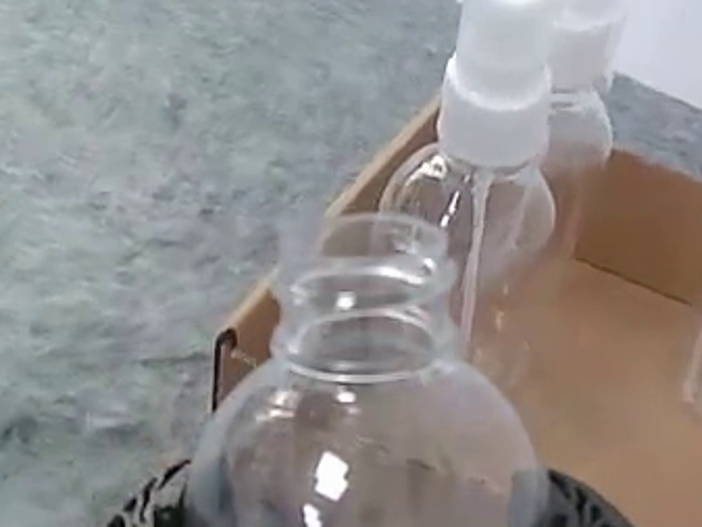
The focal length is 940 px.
In this image, the depth of pixel (146, 305) is roughly 0.303 metres.
The camera's distance to the open brown cardboard box near (650, 396) comes out to 0.303 metres.
The camera is separated from pixel (434, 5) by 0.503 metres.
From where the picture was taken, pixel (538, 221) is about 0.225 metres away.
From the viewpoint of this photo, pixel (328, 148) is 0.385 metres away.
Pixel (328, 148) and the open brown cardboard box near (650, 396) sit about 0.163 metres from each other.
